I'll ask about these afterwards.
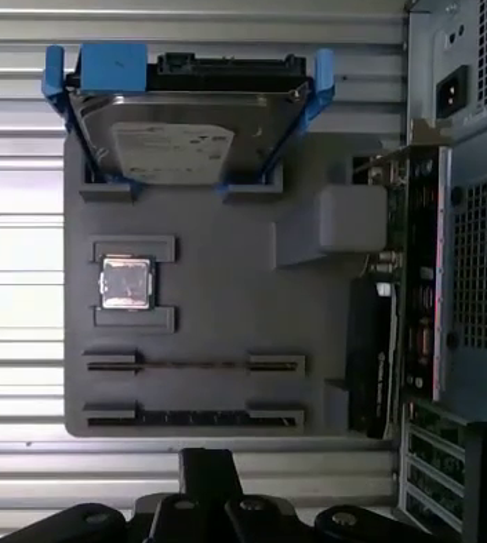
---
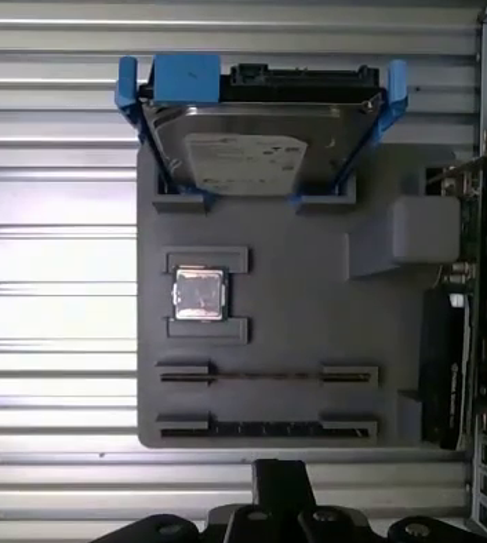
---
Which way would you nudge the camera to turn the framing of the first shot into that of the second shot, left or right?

left

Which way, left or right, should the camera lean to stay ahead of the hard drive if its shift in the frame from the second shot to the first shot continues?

left

